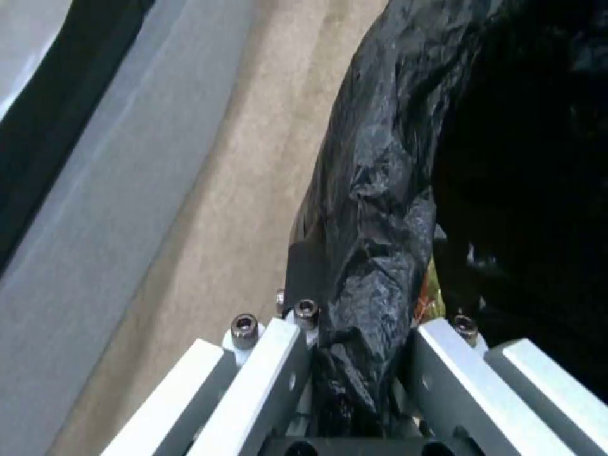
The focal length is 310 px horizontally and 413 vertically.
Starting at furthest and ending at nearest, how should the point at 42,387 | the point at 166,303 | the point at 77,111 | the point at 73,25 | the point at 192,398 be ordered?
the point at 166,303 → the point at 42,387 → the point at 77,111 → the point at 73,25 → the point at 192,398

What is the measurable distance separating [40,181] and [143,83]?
136 millimetres

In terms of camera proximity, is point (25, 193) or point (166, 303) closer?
point (25, 193)

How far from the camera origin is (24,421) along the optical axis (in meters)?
0.345

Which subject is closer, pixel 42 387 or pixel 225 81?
pixel 42 387

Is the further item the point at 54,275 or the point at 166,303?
the point at 166,303

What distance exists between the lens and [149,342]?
1.433 ft

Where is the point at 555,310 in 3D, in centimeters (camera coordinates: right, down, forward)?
(16.2, 3.9, 20.0)

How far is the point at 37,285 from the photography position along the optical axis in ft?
1.001

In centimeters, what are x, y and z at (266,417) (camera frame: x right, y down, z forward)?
(-0.9, 3.3, 7.2)

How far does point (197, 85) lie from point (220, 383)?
44.9 centimetres

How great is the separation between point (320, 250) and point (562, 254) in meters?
0.171

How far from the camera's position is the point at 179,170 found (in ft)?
1.542

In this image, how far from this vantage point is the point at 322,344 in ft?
0.293

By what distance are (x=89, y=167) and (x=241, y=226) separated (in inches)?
8.41

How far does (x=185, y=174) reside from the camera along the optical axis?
0.486 metres

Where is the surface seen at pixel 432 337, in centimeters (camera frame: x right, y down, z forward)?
(3.4, 2.2, 8.4)

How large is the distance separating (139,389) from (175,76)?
0.321m

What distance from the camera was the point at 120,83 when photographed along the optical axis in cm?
34.7

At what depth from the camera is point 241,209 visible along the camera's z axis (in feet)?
1.643

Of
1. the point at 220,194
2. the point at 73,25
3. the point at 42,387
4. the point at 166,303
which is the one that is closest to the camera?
the point at 73,25

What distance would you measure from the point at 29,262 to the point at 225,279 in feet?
0.739

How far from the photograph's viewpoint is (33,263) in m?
0.294
